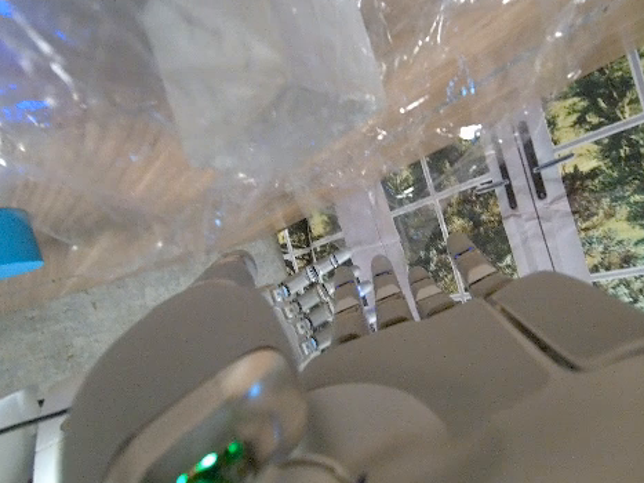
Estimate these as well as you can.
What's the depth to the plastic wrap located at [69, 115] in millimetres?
149

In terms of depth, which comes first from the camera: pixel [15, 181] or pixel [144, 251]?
pixel [15, 181]

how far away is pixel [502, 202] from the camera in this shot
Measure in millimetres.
527

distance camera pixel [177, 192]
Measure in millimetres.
306

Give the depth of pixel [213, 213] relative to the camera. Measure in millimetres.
445

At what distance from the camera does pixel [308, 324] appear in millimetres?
353

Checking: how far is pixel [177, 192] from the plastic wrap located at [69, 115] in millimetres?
159

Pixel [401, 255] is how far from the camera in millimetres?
697

